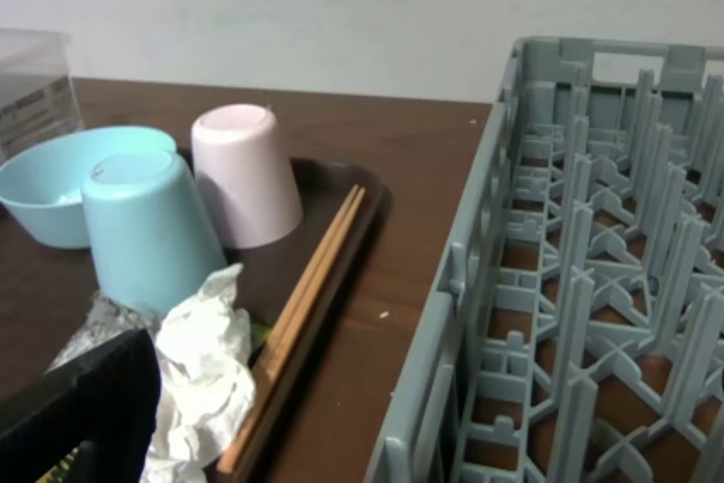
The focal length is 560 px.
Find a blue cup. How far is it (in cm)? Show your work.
Position in the image: (159, 255)
Edge pixels: (92, 252), (206, 209)
Span in pixels = √((206 − 92)² + (252 − 209)²) = 122 px
Physical span ≈ 6.9 cm
Distance from the camera = focal length × physical span / span in pixels = 560 × 6.9 / 122 = 31.7 cm
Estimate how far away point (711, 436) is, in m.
0.242
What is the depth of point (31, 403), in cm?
6.9
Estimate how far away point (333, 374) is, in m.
0.299
